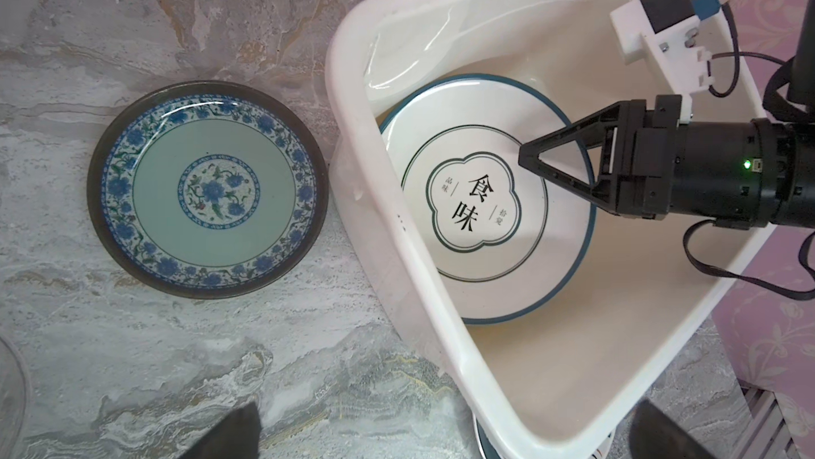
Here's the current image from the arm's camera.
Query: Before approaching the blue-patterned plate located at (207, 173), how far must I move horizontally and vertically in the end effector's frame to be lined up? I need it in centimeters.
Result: 17.6 to the left / 2.2 down
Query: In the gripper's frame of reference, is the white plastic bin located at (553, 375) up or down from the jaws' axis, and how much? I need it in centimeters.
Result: 10.5 down
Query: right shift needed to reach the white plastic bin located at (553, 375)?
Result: yep
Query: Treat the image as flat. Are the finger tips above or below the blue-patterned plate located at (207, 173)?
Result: below
